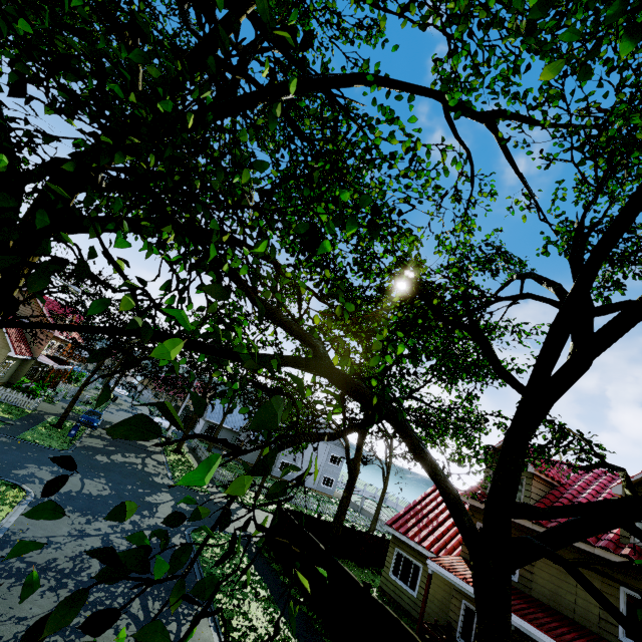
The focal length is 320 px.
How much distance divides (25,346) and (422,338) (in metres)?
37.6

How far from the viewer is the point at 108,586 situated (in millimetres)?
10008

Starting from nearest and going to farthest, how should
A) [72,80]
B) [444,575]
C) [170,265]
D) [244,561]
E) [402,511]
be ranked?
[72,80]
[170,265]
[444,575]
[244,561]
[402,511]

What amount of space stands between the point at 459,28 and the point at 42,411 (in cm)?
3708

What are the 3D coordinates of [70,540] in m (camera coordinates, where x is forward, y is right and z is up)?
(11.57, -9.02, -7.90)

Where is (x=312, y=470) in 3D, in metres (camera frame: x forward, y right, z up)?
(43.91, -1.17, -20.51)

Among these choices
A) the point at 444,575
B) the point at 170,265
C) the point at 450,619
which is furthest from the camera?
the point at 450,619

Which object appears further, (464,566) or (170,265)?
(464,566)

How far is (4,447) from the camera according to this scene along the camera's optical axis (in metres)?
17.3

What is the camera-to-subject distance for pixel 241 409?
496 cm

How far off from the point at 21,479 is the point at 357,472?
55.0 ft

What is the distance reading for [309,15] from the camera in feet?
43.9

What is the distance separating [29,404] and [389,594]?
29665mm

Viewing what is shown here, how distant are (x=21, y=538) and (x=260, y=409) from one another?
15214 millimetres

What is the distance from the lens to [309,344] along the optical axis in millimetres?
4195

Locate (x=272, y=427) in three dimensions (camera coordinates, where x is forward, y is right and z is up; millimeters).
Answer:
(1095, -166, -364)

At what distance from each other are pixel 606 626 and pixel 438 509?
8.94m

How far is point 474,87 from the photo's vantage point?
365 inches

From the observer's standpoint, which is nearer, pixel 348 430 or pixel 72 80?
pixel 72 80

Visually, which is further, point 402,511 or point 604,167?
point 402,511

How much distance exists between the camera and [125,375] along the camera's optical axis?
26.3 metres

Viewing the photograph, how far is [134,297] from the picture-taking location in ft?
8.28

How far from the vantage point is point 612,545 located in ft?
34.3
